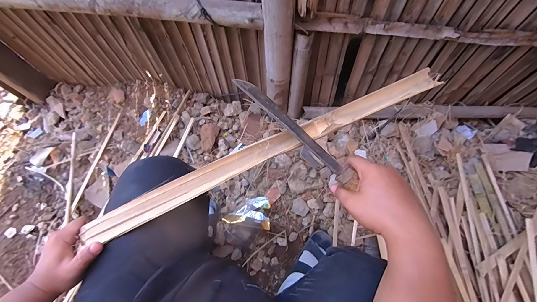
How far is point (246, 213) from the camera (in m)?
0.714
